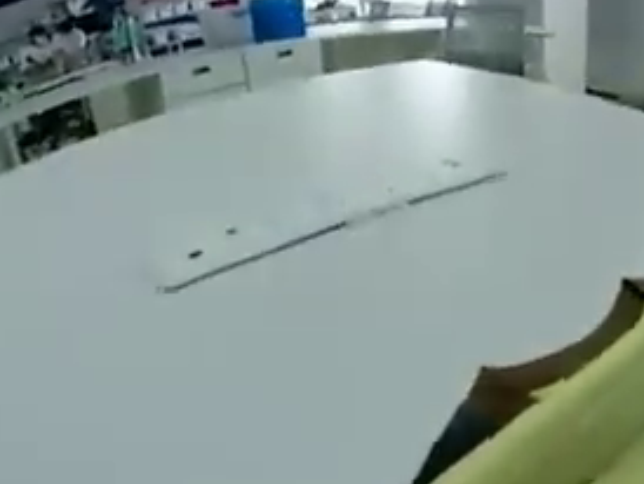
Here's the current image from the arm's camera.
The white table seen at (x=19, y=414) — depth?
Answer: 202 mm.
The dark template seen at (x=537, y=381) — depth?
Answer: 181 mm.
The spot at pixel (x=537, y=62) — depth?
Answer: 3412 mm.
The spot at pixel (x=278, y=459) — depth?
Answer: 168 mm.
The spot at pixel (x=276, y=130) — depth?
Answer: 594 mm.
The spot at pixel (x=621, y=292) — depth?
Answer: 233 mm.
